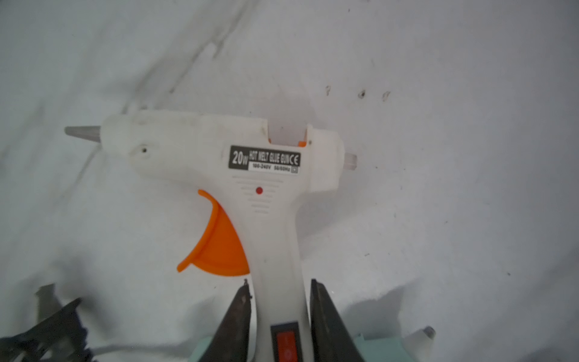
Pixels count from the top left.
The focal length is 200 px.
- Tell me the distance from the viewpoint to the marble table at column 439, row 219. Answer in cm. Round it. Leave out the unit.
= 11
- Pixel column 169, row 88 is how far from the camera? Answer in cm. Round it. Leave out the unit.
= 11
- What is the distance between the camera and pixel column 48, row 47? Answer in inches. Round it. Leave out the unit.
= 4
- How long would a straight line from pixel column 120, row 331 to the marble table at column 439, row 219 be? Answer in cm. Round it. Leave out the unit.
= 20
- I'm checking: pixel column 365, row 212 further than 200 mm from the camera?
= No.
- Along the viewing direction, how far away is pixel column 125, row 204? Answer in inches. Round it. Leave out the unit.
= 5
